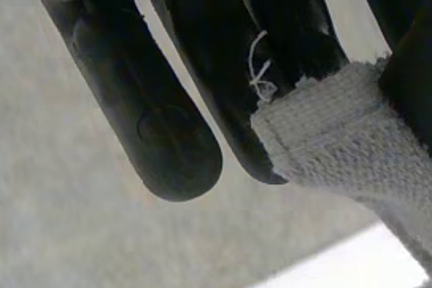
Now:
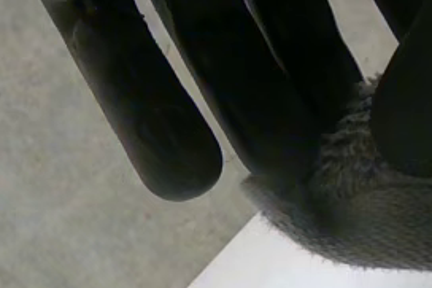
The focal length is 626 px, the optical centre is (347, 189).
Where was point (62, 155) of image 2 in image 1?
[80, 204]
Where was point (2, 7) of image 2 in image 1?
[82, 80]
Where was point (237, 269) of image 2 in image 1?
out of view
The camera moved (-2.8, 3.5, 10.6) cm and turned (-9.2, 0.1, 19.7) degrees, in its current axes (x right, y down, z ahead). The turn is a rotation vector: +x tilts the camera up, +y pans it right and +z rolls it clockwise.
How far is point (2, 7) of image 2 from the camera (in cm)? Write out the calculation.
Match in image 1: (82, 80)
Lens distortion: too large to triangulate
Estimated depth ≈ 48.1 cm
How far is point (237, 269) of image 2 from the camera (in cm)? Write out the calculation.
Match in image 1: out of view, so can't triangulate
Estimated depth ≈ 48.5 cm
